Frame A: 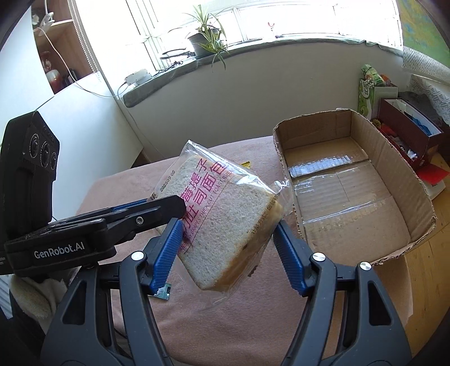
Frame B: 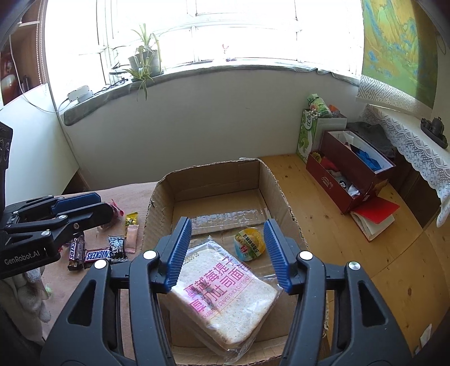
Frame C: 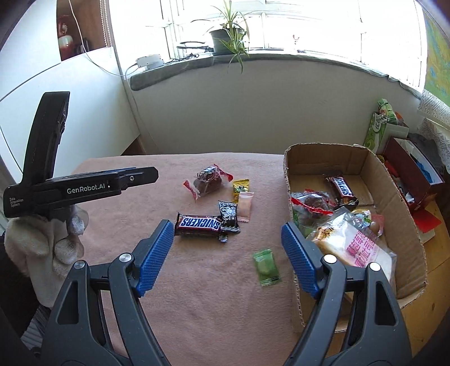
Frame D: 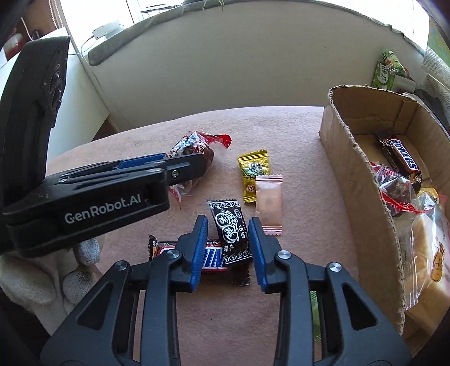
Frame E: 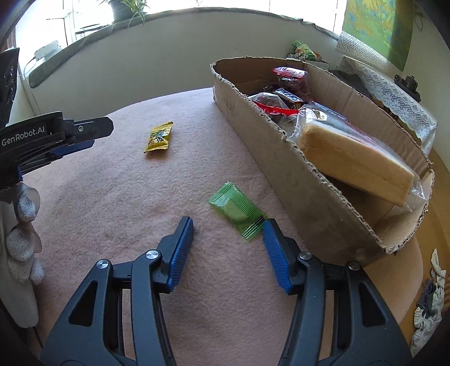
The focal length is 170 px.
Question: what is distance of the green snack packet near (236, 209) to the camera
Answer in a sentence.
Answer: It's 13 cm away.

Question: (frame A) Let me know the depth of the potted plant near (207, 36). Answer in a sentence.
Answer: The potted plant near (207, 36) sits about 43 cm away.

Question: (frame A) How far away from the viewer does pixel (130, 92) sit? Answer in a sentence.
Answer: It's 66 cm away.

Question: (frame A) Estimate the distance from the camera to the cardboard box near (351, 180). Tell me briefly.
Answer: Looks like 22 cm.

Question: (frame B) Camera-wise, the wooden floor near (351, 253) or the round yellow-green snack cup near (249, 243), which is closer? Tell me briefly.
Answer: Closer: the round yellow-green snack cup

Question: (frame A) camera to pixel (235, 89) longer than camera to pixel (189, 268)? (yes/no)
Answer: yes

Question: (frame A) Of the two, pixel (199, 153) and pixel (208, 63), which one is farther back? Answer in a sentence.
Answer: Pixel (208, 63) is farther.

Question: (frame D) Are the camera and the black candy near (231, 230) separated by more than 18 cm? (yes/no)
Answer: no

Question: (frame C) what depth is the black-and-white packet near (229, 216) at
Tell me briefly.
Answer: 24 cm from the camera.

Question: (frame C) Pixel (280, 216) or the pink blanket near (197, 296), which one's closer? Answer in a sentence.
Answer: That's the pink blanket near (197, 296).

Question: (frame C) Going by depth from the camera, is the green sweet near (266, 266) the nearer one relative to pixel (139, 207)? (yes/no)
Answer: yes

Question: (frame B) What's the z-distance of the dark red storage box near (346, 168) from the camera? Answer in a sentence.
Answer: Its depth is about 54 cm.

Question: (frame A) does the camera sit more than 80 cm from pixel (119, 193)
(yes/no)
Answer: no

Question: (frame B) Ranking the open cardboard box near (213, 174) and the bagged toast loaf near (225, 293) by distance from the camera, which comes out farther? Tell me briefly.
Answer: The open cardboard box, by depth.

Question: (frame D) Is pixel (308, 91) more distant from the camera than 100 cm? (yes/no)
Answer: no

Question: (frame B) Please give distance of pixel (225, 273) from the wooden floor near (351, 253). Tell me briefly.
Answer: Just about 49 cm.

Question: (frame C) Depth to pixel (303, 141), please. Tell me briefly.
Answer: Close to 73 cm.

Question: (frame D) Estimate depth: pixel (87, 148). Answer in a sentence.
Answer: Its depth is about 25 cm.

